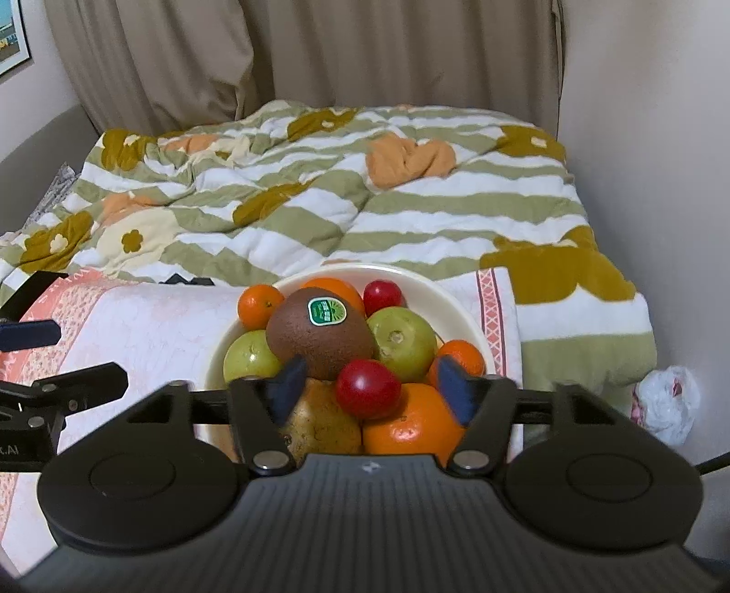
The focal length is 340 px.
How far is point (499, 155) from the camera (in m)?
0.772
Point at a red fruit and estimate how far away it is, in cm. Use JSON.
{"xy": [368, 392], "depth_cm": 16.1}
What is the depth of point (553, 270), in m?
0.396
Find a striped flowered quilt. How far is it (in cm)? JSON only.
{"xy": [264, 196], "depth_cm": 72.3}
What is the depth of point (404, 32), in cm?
96.4
